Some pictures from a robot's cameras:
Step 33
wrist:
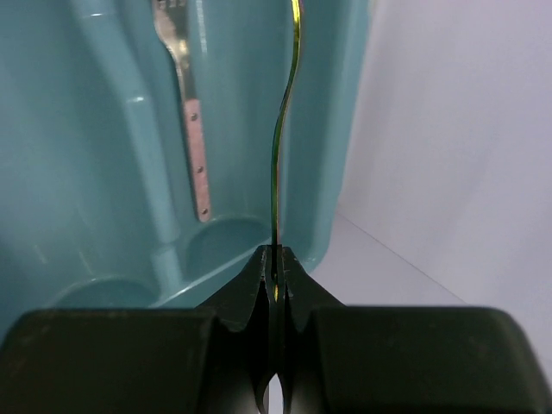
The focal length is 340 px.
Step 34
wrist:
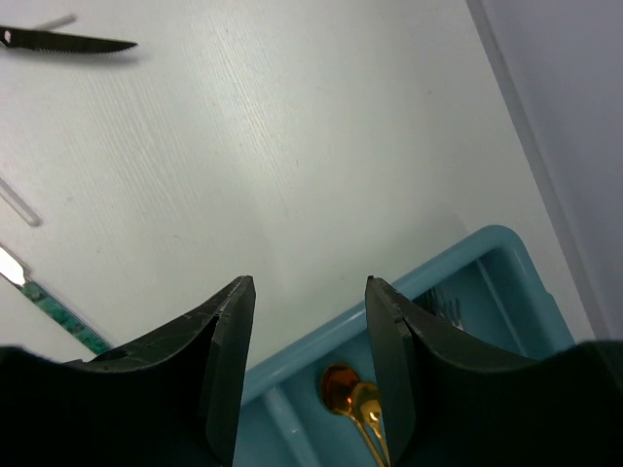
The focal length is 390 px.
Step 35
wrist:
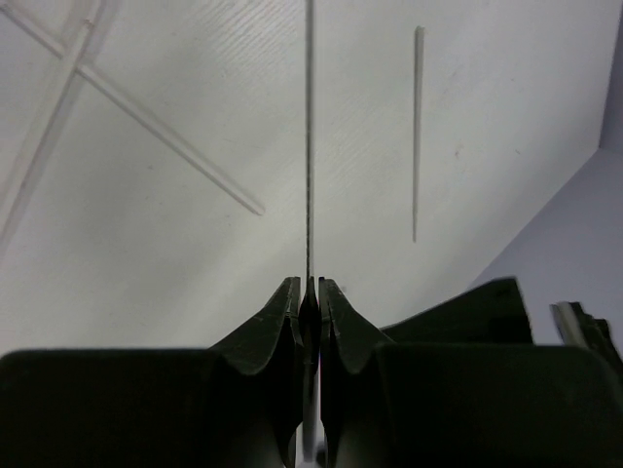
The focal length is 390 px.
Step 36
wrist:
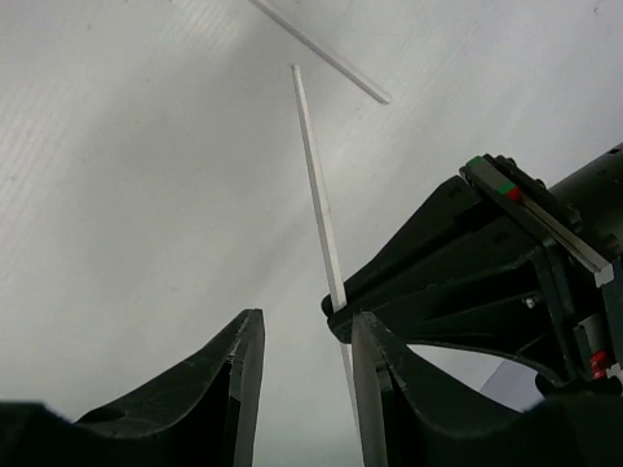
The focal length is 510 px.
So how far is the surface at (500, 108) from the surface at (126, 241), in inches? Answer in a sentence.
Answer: Going straight from the surface at (500, 108) to the surface at (126, 241) covers 13.4 inches.
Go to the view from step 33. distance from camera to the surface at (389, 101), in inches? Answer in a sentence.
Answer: From the look of it, the surface at (389, 101) is 14.4 inches from the camera.
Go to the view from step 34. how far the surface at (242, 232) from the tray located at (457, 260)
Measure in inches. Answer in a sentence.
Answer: The distance separating the surface at (242, 232) and the tray located at (457, 260) is roughly 7.9 inches.
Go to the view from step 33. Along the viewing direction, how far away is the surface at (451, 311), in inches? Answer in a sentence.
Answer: The camera is separated from the surface at (451, 311) by 1.3 inches.
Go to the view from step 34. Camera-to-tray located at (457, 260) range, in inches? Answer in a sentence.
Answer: Seen from the camera, the tray located at (457, 260) lies at a depth of 12.8 inches.
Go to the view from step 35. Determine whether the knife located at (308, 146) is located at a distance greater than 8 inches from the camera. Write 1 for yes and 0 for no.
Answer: 1
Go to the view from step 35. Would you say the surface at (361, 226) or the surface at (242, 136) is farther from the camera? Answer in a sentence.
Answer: Of the surface at (361, 226) and the surface at (242, 136), the camera is farther from the surface at (361, 226).
